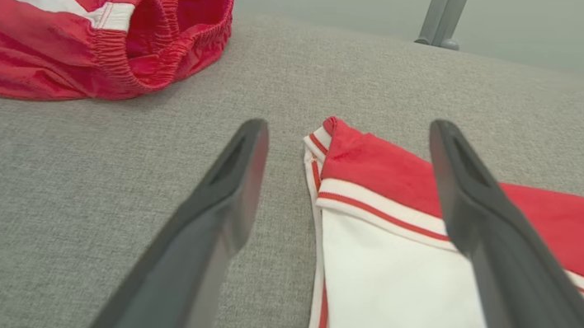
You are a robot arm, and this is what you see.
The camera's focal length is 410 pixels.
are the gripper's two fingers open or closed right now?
the two fingers are open, with a gap between them.
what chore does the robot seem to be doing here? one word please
folding
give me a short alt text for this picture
gripper over red and white fabric
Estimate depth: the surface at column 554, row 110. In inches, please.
14.1
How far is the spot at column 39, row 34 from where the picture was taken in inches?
10.2
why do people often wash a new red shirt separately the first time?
so its dye doesn't stain other clothes
